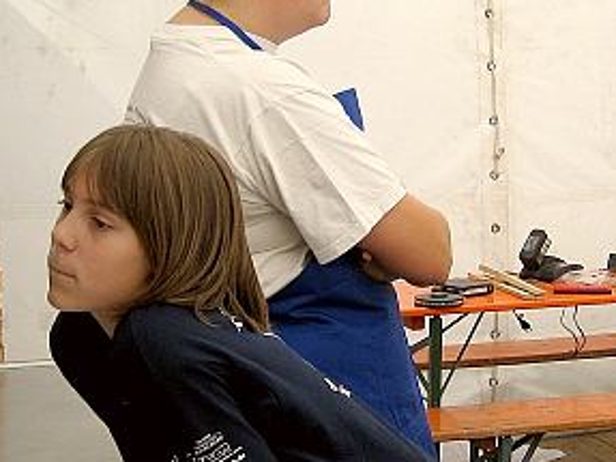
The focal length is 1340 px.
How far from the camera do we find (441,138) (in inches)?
191

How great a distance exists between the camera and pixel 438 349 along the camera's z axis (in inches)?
157

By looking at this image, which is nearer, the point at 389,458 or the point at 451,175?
the point at 389,458

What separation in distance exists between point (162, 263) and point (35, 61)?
332cm

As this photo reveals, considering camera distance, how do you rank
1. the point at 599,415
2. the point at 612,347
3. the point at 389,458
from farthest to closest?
the point at 612,347, the point at 599,415, the point at 389,458

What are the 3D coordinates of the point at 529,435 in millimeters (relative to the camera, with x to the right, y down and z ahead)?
(610, 562, 3663)

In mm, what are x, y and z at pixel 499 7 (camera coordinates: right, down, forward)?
(700, -818, 4861)

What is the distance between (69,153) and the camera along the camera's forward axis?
14.7 ft

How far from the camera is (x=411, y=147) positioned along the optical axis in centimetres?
483

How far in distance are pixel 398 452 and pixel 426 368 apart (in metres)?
3.19

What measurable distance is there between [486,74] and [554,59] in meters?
0.28

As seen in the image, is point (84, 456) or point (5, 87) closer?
point (84, 456)

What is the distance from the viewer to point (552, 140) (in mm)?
4975

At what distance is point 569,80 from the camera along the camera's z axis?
16.3 ft

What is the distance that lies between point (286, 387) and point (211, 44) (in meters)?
0.55

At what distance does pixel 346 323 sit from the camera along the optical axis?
1.51 meters

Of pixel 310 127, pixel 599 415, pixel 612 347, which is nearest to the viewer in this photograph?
pixel 310 127

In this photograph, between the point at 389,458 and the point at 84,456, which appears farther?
the point at 84,456

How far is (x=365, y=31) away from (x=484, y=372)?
133cm

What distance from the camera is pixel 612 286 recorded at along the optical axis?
4.14 metres

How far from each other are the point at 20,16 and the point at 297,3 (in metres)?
2.89

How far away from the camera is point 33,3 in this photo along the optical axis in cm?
438

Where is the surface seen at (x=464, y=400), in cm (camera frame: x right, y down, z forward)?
(58, 62, 490)
